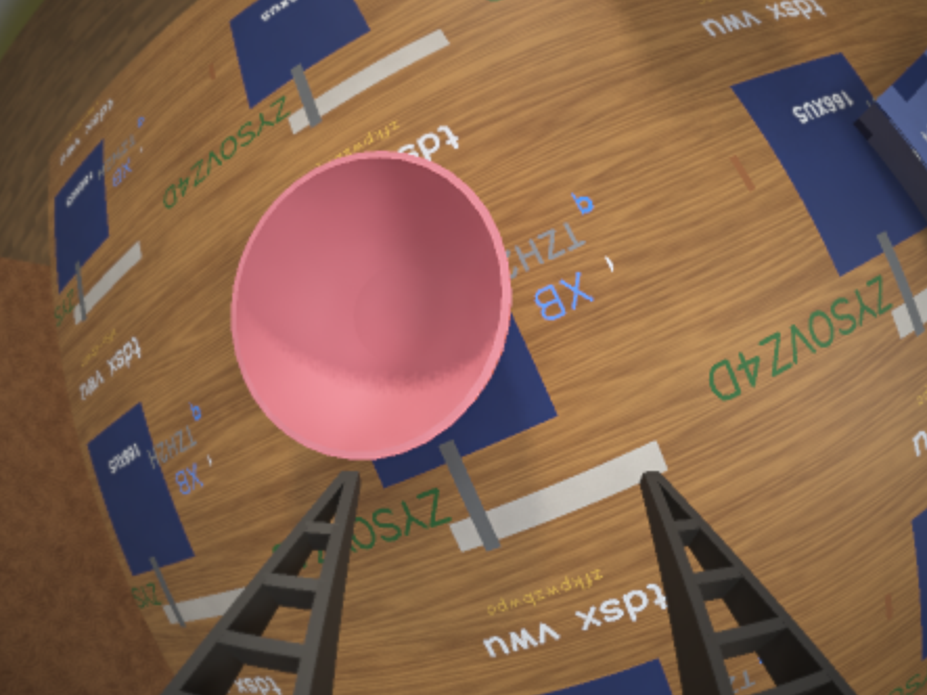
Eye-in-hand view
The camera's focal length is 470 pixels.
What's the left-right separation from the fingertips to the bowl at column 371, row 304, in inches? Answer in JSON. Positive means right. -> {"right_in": -2}
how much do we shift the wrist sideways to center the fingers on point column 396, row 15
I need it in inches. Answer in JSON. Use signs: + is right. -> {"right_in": -2}
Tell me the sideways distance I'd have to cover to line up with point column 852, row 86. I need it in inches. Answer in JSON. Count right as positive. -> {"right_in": 8}
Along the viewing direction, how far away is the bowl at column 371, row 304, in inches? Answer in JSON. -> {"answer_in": 9}
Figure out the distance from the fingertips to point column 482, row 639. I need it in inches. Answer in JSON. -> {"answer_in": 6}
